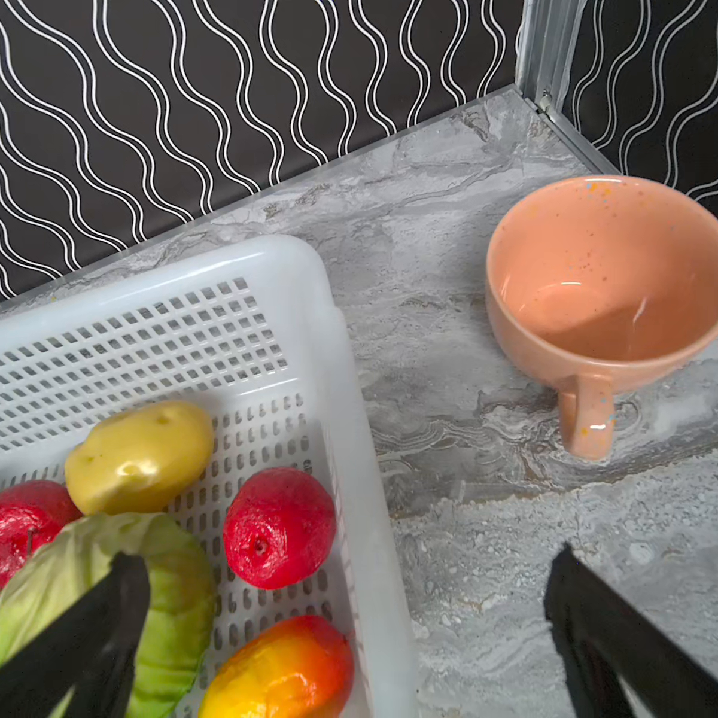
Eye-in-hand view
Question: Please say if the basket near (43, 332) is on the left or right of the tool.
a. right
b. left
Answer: b

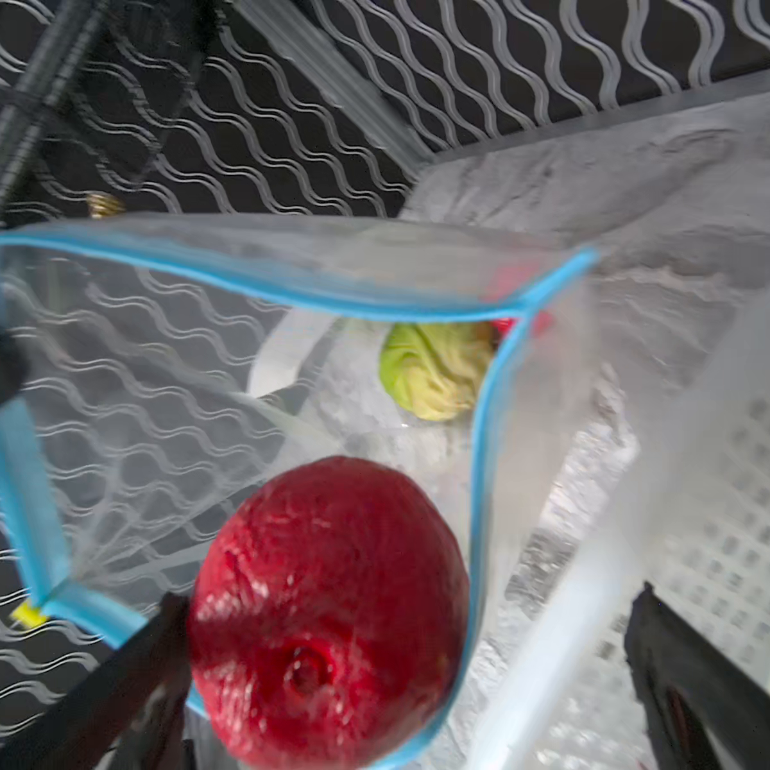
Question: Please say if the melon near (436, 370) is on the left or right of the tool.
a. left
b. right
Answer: b

